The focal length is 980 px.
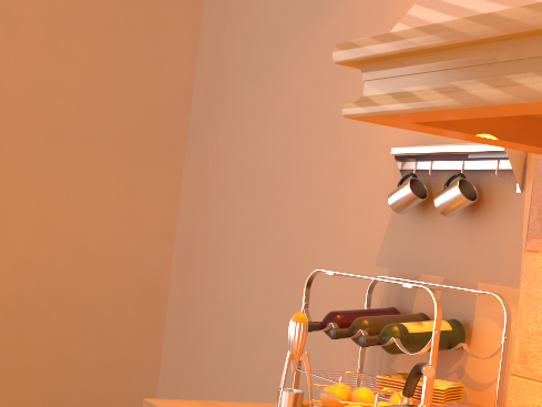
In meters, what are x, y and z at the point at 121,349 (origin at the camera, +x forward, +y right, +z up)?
(3.72, -0.57, -0.56)

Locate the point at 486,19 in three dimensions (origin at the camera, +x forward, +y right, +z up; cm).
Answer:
(145, 30, 26)

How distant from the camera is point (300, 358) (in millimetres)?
2232

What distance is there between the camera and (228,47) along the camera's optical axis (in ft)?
11.9

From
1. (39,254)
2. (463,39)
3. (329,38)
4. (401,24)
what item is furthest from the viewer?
(39,254)

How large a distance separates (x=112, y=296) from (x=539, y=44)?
100 inches

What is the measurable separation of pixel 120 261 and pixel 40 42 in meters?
0.87

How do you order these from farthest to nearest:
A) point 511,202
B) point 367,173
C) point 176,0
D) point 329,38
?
point 176,0, point 329,38, point 367,173, point 511,202

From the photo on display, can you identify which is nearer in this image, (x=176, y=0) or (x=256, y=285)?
(x=256, y=285)

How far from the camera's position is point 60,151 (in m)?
3.57

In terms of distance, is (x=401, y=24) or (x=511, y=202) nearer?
(x=401, y=24)

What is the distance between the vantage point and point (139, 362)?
376cm

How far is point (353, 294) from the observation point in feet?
9.24

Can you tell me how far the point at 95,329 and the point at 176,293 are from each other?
0.34 metres

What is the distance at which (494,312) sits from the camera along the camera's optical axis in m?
2.35

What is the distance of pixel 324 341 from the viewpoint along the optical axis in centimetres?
291

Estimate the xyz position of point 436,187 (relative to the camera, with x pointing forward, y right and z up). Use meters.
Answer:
(2.57, 0.42, 0.04)

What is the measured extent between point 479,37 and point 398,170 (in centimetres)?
126

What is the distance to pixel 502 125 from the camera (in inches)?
72.6

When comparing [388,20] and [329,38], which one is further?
[329,38]

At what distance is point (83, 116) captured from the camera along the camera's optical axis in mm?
3616

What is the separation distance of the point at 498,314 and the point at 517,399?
317mm

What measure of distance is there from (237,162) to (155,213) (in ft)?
1.59
